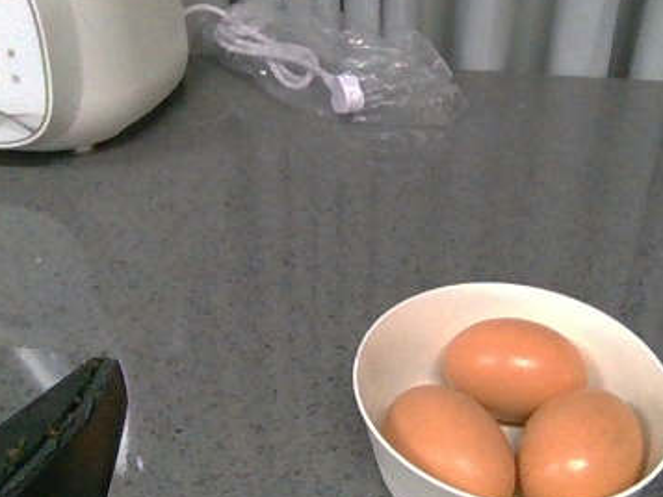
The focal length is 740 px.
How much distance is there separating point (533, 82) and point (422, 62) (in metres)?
0.131

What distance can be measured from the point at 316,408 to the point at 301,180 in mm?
211

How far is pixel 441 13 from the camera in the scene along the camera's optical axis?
2.299 ft

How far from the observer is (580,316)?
0.306 m

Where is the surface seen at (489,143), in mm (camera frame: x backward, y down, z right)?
(-551, -79, 119)

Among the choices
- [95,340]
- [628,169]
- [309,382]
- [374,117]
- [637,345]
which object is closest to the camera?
[637,345]

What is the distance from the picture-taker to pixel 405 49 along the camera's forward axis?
1.950 ft

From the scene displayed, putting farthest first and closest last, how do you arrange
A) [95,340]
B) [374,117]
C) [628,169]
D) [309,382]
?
[374,117]
[628,169]
[95,340]
[309,382]

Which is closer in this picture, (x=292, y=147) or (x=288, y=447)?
(x=288, y=447)

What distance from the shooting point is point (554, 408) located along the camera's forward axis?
0.863 feet

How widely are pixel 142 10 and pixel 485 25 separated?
1.084ft

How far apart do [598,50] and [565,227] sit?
307mm

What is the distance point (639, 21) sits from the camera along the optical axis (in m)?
0.680

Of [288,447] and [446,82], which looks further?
[446,82]

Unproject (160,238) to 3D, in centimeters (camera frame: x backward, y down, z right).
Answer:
(-43.9, -0.6, -10.0)

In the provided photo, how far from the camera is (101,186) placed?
19.40 inches

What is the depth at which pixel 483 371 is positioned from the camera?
0.296 m

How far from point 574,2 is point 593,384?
1.572 feet

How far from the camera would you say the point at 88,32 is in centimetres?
47.3

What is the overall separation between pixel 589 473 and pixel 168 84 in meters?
0.435

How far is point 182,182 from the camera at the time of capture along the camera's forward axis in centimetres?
49.6

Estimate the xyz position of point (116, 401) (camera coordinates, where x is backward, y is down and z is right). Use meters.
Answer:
(-0.100, 0.020, -0.029)

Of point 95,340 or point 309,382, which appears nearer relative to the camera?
point 309,382
